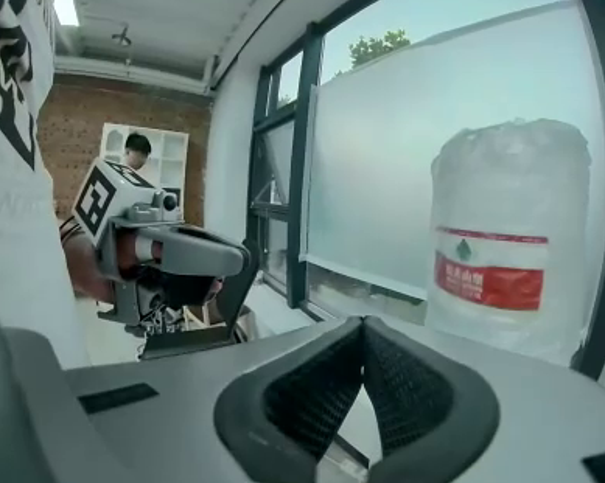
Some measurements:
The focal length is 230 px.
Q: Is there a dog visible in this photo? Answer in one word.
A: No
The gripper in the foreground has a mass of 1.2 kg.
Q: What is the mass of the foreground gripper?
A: The foreground gripper has a mass of 1.2 kg.
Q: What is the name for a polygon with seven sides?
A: A heptagon
Q: Does the camera see pixel column 450, row 90 at a greater distance than the bottle seen at column 512, row 230? Return JSON.
A: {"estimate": true}
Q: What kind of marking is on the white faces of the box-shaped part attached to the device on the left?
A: Black square marker patterns
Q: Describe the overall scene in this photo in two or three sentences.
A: A dark gripper with two textured jaws is in the foreground of an indoor room, with another handheld device on the left. A large water jug in clear plastic stands on the right beside tall dark-framed windows. In the background, a person with dark hair is near white shelves and a brick wall.
